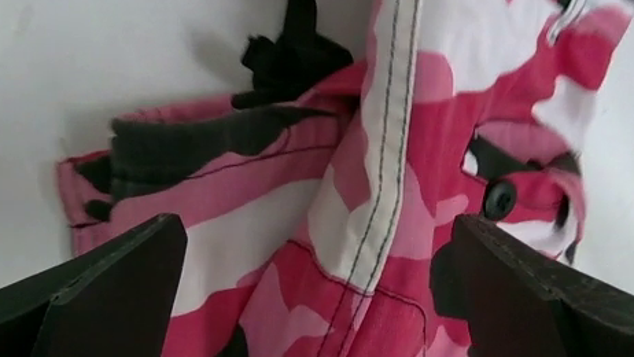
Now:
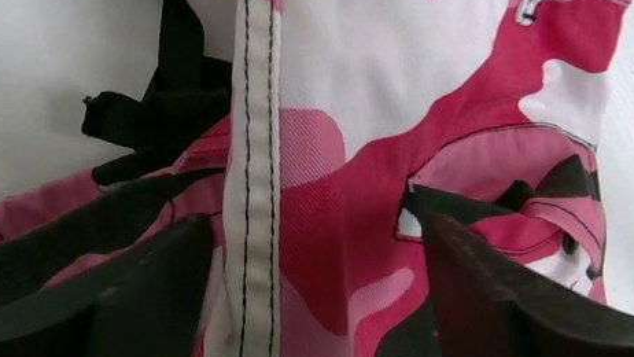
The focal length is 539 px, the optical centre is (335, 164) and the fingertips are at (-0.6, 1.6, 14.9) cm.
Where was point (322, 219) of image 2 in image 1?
[434, 132]
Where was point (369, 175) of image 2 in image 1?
[457, 114]
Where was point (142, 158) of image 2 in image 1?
[267, 95]
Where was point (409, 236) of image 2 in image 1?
[469, 172]
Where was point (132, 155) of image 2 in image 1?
[257, 92]
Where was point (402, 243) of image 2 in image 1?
[464, 176]
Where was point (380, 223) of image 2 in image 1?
[456, 154]
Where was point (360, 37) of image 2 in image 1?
[467, 17]
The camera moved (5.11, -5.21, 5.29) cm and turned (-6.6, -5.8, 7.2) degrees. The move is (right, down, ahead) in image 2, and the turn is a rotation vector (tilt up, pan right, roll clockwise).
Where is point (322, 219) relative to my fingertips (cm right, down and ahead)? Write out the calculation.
Same point in image 1: (434, 132)
Lens distortion: small
Corrected for the turn = (434, 132) rotated by (6.6, 5.8, -7.2) degrees = (485, 51)
Shift in y = 51 - 219 = -168 px
Pixels from centre = 51 - 164 = -113 px
Depth = (focal length * move down - pixels from centre * move ahead) / shift = (539 * (-5.21) - (-113) * 5.29) / (-168) = (-2808.19 - (-597.77)) / (-168) = -2210.42 / (-168) = 13.2 cm
Right of the camera = (x - centre x) * depth / focal length = (322 - 335) * 13.2 / 539 = -0.3 cm
Down from the camera = (y - centre y) * depth / focal length = (219 - 164) * 13.2 / 539 = 1.3 cm
From the fingertips = (right, down, depth) - fingertips = (-0.3, 1.3, 13.2) - (-0.6, 1.6, 14.9) = (0.3, -0.3, -1.7) cm
If I closed now, would that point be between the fingertips? maybe
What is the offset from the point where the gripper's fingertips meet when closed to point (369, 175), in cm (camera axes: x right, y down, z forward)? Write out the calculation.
Same point in image 1: (457, 114)
Lens distortion: small
Corrected for the turn = (457, 114) rotated by (6.6, 5.8, -7.2) degrees = (507, 29)
Shift in y = 29 - 175 = -146 px
Pixels from centre = 29 - 164 = -135 px
Depth = (focal length * move down - pixels from centre * move ahead) / shift = (539 * (-5.21) - (-135) * 5.29) / (-146) = (-2808.19 - (-714.15)) / (-146) = -2094.04 / (-146) = 14.3 cm
Right of the camera = (x - centre x) * depth / focal length = (369 - 335) * 14.3 / 539 = 0.9 cm
Down from the camera = (y - centre y) * depth / focal length = (175 - 164) * 14.3 / 539 = 0.3 cm
From the fingertips = (right, down, depth) - fingertips = (0.9, 0.3, 14.3) - (-0.6, 1.6, 14.9) = (1.5, -1.3, -0.6) cm
If I closed now, would that point be between the fingertips? maybe
